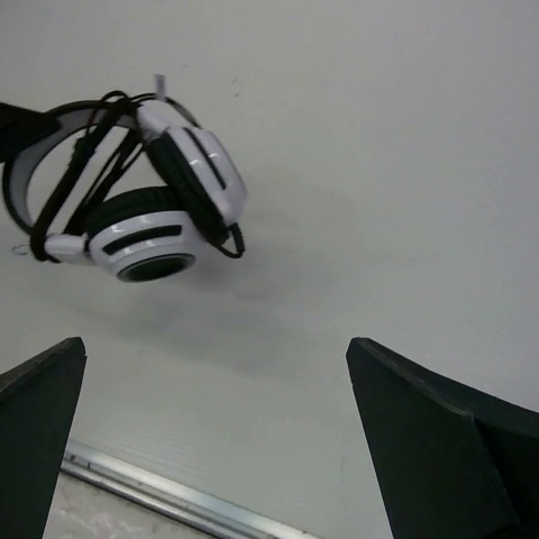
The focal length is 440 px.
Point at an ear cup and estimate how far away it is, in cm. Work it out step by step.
Pixel: (165, 156)
Edge pixels: (154, 139), (223, 243)
Size in the image = √((223 - 154)² + (243 - 139)²) = 125 px
Real size ≈ 9.2 cm
Distance from the camera = focal length × real size / size in the image = 440 × 9.2 / 125 = 32.4 cm
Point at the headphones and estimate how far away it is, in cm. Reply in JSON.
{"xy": [143, 235], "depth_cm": 31.4}
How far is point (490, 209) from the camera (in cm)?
46.5
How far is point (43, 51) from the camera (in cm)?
75.2
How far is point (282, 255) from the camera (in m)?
0.51
